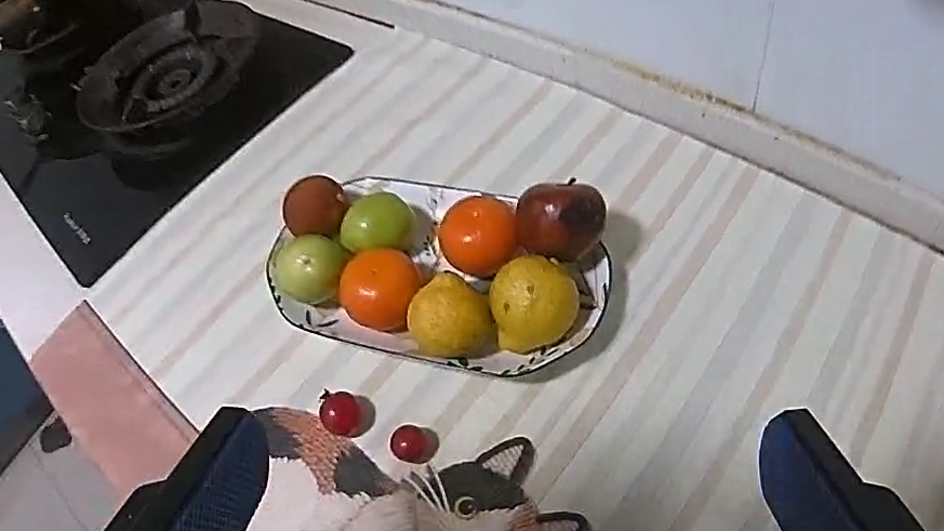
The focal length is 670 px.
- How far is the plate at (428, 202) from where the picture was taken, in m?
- ~0.571 metres.
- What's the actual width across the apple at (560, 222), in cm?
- ~6.5 centimetres.
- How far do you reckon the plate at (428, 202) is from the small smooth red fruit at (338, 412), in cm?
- ~20.1 centimetres.
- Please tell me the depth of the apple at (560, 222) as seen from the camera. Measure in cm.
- ~46.8 centimetres.
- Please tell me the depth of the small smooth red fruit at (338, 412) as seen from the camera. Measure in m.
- ~0.452 metres.
